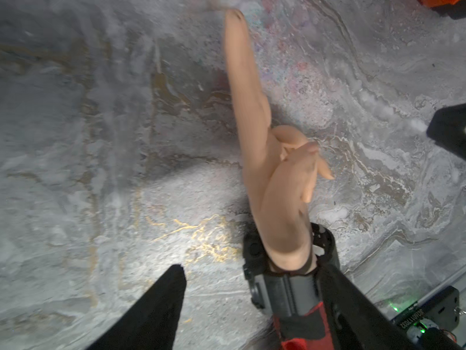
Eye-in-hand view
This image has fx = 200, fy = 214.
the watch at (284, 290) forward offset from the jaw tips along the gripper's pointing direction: 1.7 cm
